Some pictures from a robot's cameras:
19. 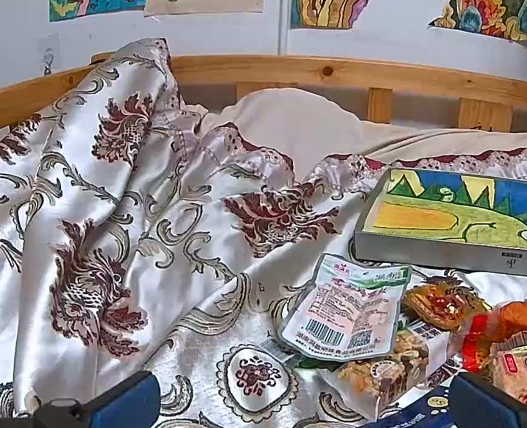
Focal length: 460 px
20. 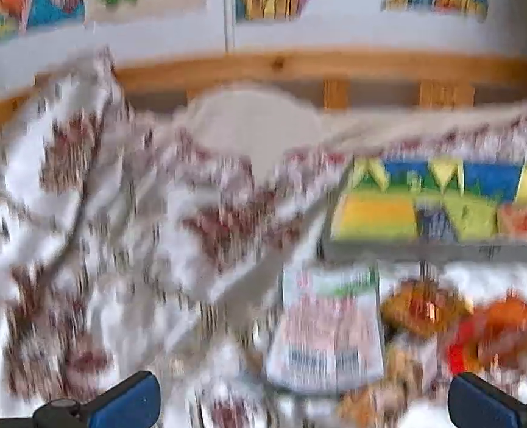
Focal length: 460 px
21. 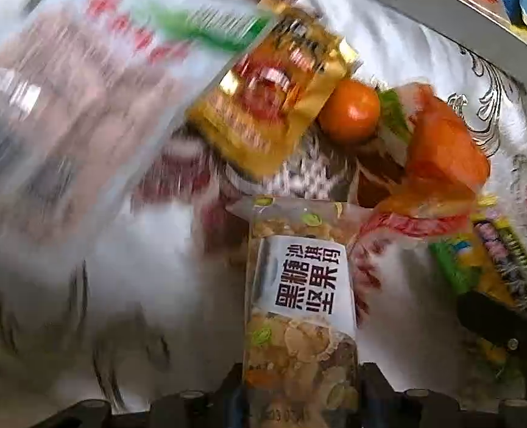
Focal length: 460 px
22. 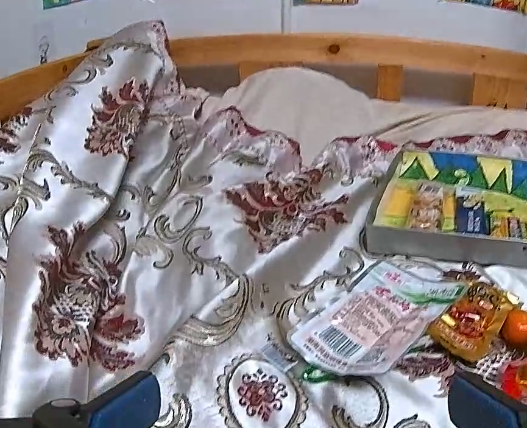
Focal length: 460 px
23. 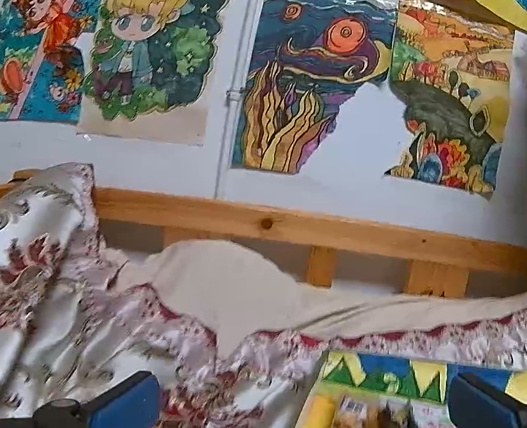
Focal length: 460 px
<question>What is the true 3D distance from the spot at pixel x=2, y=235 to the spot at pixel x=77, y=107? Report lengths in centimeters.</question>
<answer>41 cm</answer>
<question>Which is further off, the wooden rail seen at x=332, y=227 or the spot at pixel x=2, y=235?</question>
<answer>the wooden rail seen at x=332, y=227</answer>
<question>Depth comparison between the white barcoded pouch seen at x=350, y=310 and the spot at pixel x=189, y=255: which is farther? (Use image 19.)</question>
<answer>the spot at pixel x=189, y=255</answer>
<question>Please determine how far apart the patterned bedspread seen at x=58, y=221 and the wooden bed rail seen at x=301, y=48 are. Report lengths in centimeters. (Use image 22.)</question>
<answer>60 cm</answer>
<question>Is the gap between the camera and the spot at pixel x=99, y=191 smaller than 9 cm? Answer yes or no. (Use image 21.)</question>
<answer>no</answer>
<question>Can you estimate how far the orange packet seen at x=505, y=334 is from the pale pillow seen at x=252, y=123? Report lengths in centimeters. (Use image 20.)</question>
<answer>55 cm</answer>
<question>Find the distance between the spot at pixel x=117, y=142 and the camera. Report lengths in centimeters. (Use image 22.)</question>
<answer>53 cm</answer>
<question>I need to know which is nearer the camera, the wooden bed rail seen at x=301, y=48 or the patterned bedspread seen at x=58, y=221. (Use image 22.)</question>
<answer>the patterned bedspread</answer>
